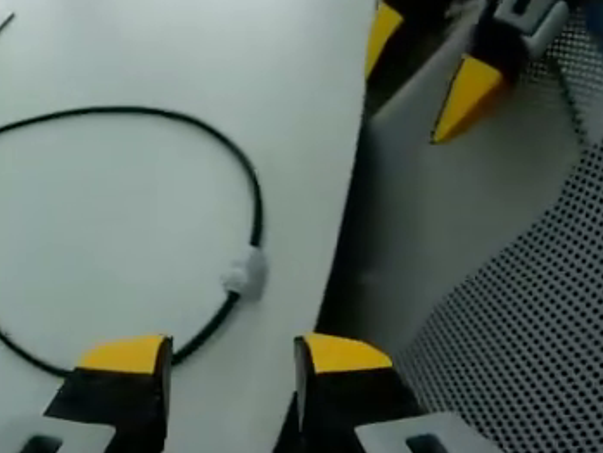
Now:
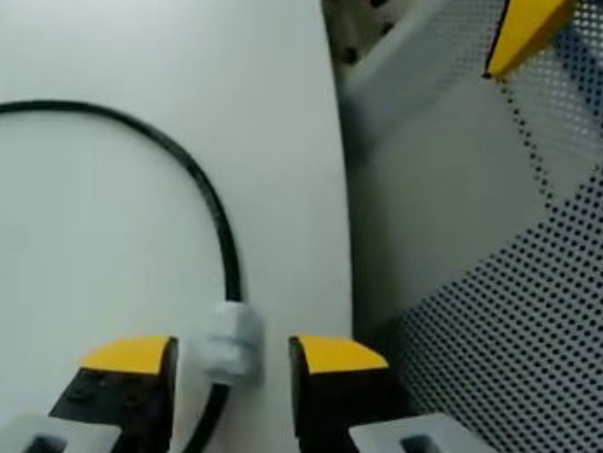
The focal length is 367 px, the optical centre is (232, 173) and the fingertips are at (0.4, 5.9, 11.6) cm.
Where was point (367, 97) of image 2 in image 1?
[381, 129]
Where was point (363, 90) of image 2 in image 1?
[384, 123]
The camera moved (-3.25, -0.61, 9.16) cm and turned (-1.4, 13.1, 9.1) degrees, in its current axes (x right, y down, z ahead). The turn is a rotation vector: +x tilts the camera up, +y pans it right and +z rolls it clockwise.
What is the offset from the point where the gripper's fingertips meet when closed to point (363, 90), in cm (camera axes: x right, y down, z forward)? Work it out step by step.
Same point in image 1: (384, 123)
Lens distortion: small
With the camera's turn undone = (384, 123) rotated by (1.4, -13.1, -9.1) degrees = (284, 101)
Disparity in x = 284 - 363 = -79 px
Pixels from centre = 284 - 232 = 52 px
Depth = (focal length × move right - pixels from centre × move ahead) / disparity = (367 × (-3.25) - 52 × 9.16) / (-79) = (-1192.75 - 476.32) / (-79) = -1669.07 / (-79) = 21.1 cm
Right of the camera ≈ 8.0 cm
Down from the camera ≈ -5.1 cm
Offset = (right, down, depth) - fingertips = (8.0, -5.1, 21.1) - (0.4, 5.9, 11.6) = (7.6, -11.0, 9.5) cm
If I closed now, would that point be between the fingertips? no
